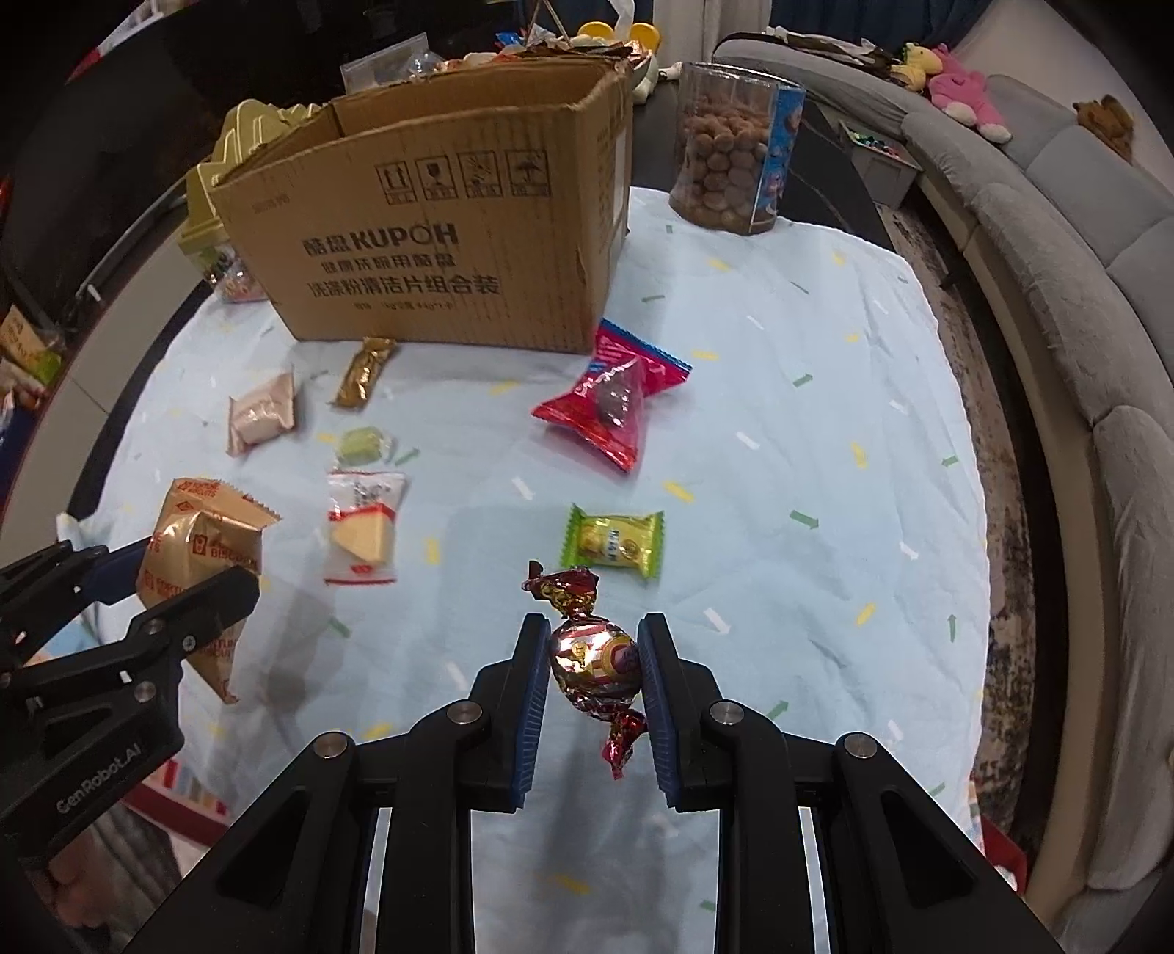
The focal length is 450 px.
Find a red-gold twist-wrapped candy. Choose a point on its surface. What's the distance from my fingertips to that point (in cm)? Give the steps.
Where the fingertips would meet: pixel (597, 630), depth ~ 12.9 cm
Red-gold twist-wrapped candy: pixel (593, 654), depth ~ 10.8 cm
Ahead = object depth - fingertip depth = 10.8 - 12.9 = -2.1 cm
Right of the fingertips ~ -0.1 cm
Down from the fingertips ~ 0.0 cm
Total distance = sqrt(ahead**2 + right**2 + down**2) = sqrt((-2.1)**2 + (-0.1)**2 + 0.0**2) = 2.1 cm
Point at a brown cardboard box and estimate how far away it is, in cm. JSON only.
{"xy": [450, 207], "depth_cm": 16.8}
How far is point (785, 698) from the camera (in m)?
0.176
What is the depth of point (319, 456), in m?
0.238
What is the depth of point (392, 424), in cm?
24.4
